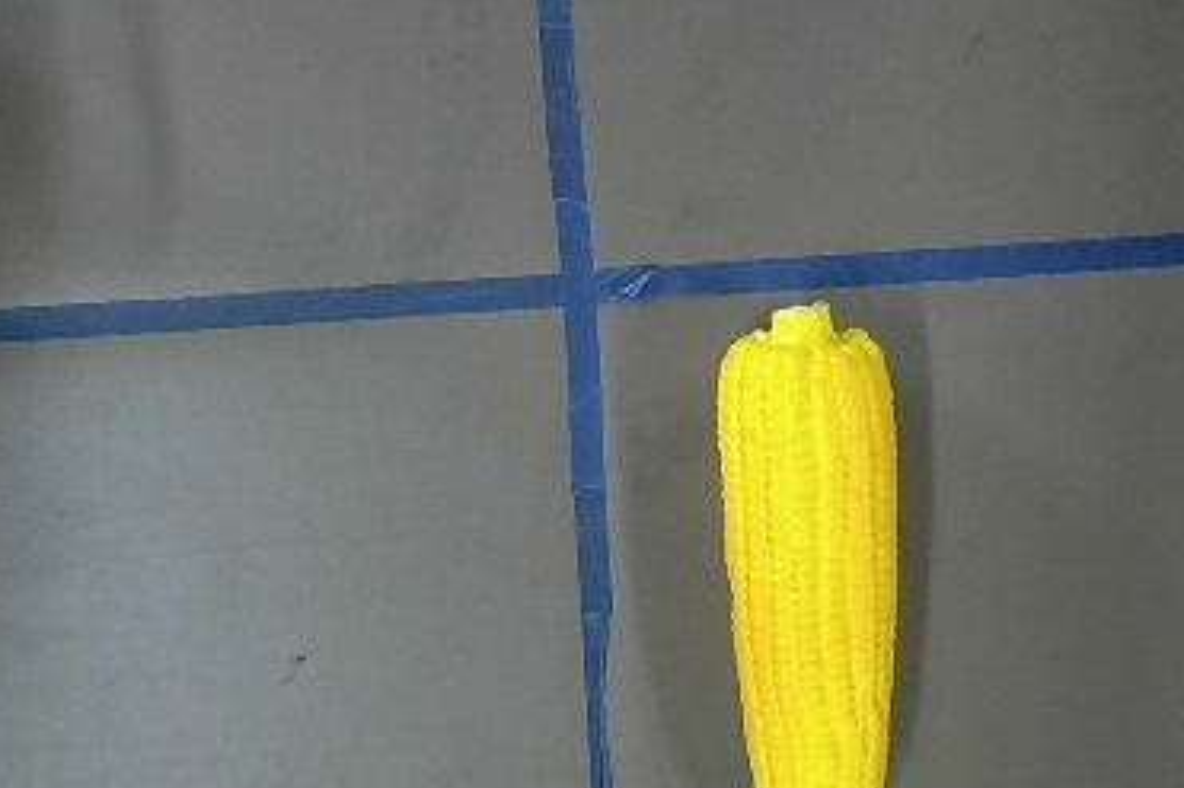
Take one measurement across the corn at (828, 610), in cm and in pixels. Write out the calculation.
Actual size ≈ 4.8 cm
Edge pixels: (732, 610), (895, 610)
Apparent size = 895 − 732 = 163 px
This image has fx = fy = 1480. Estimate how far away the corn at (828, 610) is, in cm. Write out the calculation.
Depth = focal length × actual size / apparent size = 1480 × 4.8 / 163 = 43.6 cm
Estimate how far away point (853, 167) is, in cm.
44.8
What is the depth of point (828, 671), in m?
0.43
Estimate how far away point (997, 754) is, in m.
0.49
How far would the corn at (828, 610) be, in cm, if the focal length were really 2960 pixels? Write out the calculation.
Depth = focal length × actual size / apparent size = 2960 × 4.8 / 163 = 87.2 cm
